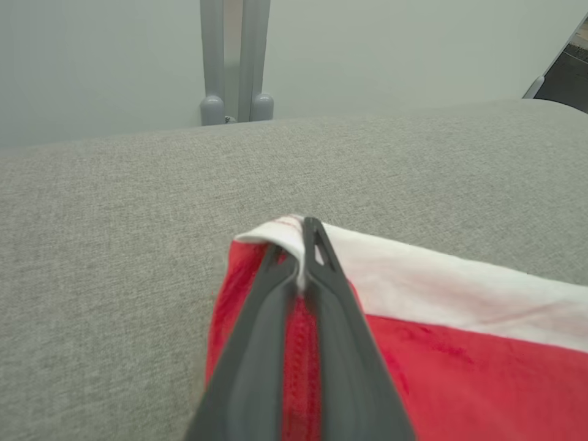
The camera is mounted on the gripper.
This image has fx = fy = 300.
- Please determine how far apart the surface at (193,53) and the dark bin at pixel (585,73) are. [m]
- About 1.175 meters
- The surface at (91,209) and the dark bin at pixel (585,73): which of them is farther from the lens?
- The dark bin at pixel (585,73)
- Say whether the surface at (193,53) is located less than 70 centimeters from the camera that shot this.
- Yes
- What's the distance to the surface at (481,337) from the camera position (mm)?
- About 132 millimeters
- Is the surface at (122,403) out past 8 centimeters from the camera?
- Yes
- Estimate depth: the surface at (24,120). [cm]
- About 39.3 centimeters
